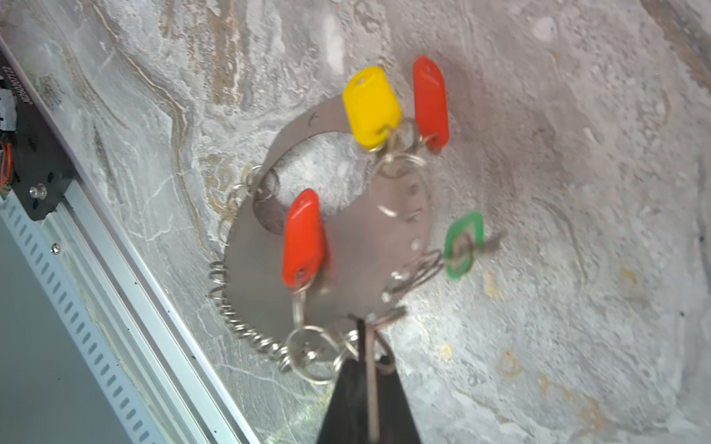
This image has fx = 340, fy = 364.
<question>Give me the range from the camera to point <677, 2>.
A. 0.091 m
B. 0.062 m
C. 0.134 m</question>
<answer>C</answer>
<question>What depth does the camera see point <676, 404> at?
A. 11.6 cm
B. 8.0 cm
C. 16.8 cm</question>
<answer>C</answer>
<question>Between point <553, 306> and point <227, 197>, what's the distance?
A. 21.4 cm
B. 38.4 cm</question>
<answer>A</answer>
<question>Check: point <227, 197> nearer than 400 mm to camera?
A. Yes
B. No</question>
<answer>A</answer>
